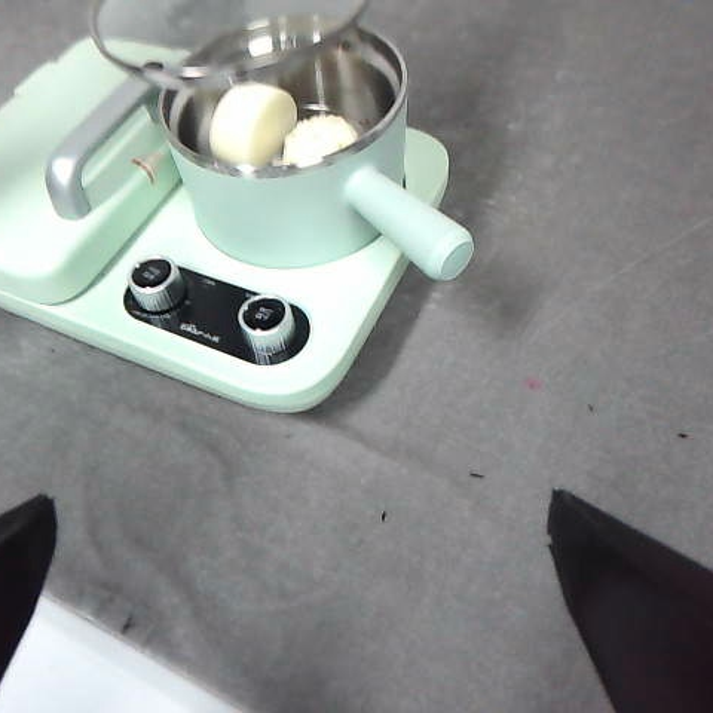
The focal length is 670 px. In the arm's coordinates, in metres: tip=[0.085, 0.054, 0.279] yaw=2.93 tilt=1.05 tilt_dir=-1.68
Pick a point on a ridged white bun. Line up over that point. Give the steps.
Ridged white bun: at (317, 141)
Where the gripper would land: below the picture
Gap right in the picture ≈ -0.016 m
Gap up in the picture ≈ 0.321 m
Picture right, in the arm's axes = (cos(yaw), sin(yaw)) = (cos(2.93), sin(2.93)) = (-0.978, 0.210)
Picture up, in the arm's axes = (-sin(yaw), cos(yaw)) = (-0.210, -0.978)
Move = gap right × picture right + gap up × picture up = -0.016 × (-0.978, 0.210) + 0.321 × (-0.210, -0.978) = (-0.052, -0.317) m
New position = tip + move = (0.085, 0.054) + (-0.052, -0.317) = (0.033, -0.263) m
Distance to move = √((-0.052)² + (-0.317)²) = 0.321 m
Already lined up (within 0.02 m)? 0.321 ≥ 0.02, so no
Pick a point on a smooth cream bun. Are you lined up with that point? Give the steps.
Smooth cream bun: at (251, 122)
Where the gripper would land: below the picture
Gap right in the picture ≈ -0.057 m
Gap up in the picture ≈ 0.337 m
Picture right, in the arm's axes = (cos(yaw), sin(yaw)) = (cos(2.93), sin(2.93)) = (-0.978, 0.210)
Picture up, in the arm's axes = (-sin(yaw), cos(yaw)) = (-0.210, -0.978)
Move = gap right × picture right + gap up × picture up = -0.057 × (-0.978, 0.210) + 0.337 × (-0.210, -0.978) = (-0.015, -0.342) m
New position = tip + move = (0.085, 0.054) + (-0.015, -0.342) = (0.070, -0.288) m
Distance to move = √((-0.015)² + (-0.342)²) = 0.342 m
Lined up (within 0.02 m)? 0.342 ≥ 0.02, so no
